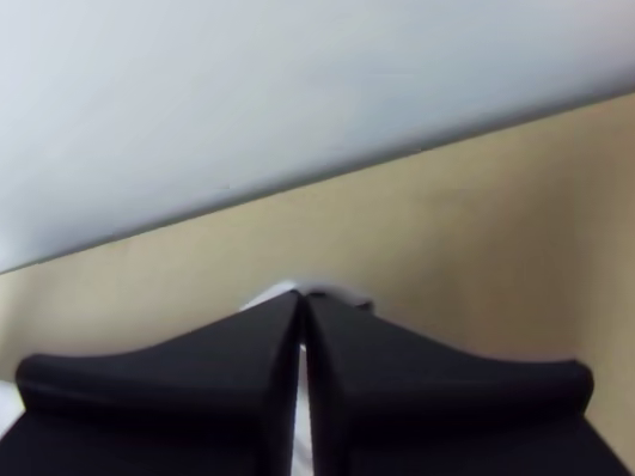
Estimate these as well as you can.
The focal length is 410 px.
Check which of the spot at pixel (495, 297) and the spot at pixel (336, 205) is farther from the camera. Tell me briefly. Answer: The spot at pixel (336, 205) is farther.
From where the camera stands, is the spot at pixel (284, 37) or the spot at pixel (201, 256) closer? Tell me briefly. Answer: That would be the spot at pixel (284, 37).
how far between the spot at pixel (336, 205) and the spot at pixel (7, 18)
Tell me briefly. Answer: That's roughly 26.7 cm.
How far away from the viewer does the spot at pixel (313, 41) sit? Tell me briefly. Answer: That's 23.3 cm.
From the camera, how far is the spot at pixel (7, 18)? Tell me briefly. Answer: The spot at pixel (7, 18) sits about 18.9 cm away.
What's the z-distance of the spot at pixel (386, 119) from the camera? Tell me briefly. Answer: About 29.0 cm.
